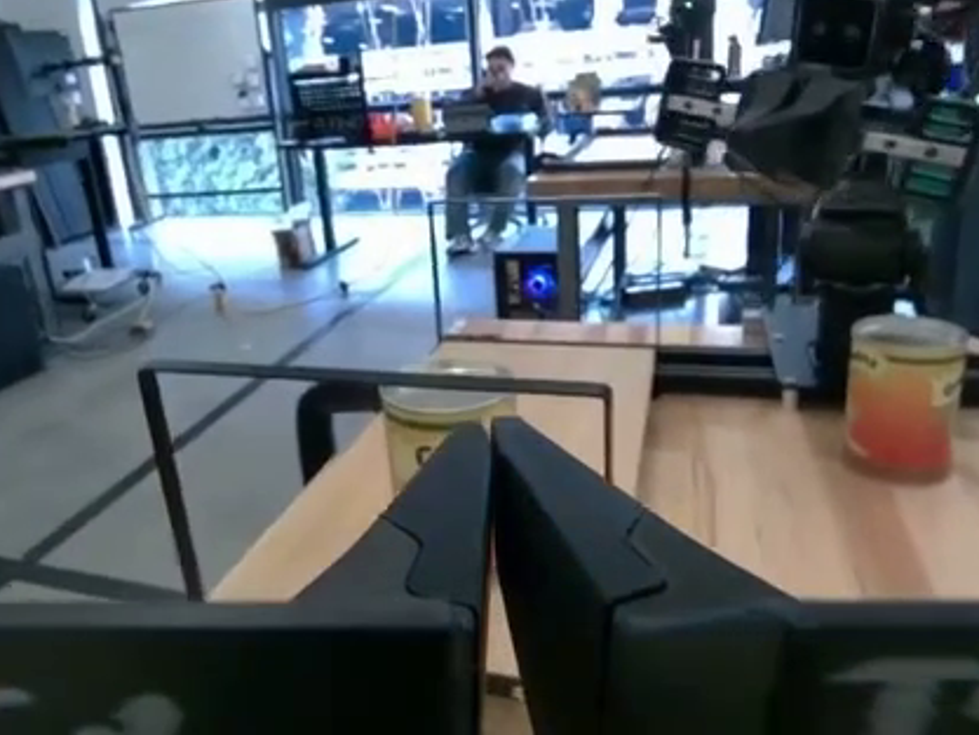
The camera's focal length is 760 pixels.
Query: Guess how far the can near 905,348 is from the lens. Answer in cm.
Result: 48.5
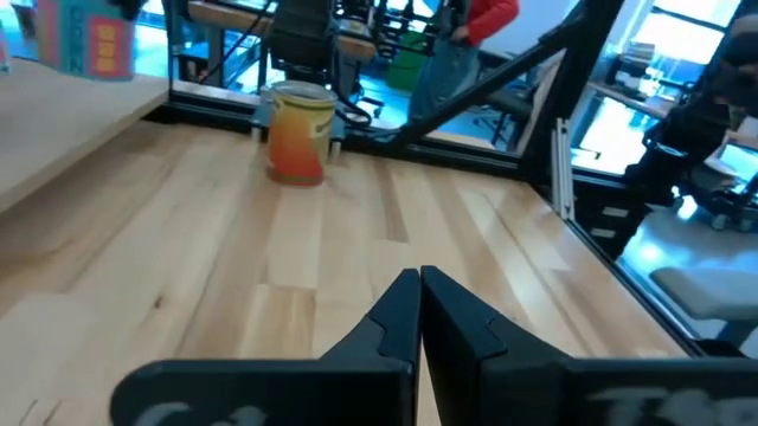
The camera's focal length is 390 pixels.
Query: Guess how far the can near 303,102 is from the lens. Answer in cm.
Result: 37.8
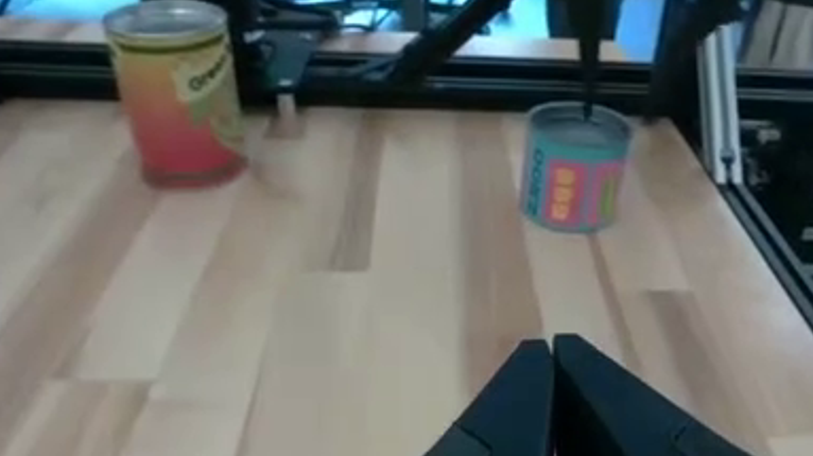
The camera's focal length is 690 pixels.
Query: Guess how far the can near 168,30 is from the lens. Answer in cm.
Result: 38.8
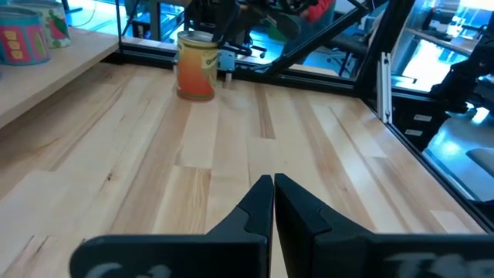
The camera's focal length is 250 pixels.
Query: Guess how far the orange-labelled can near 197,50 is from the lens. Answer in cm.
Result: 37.4
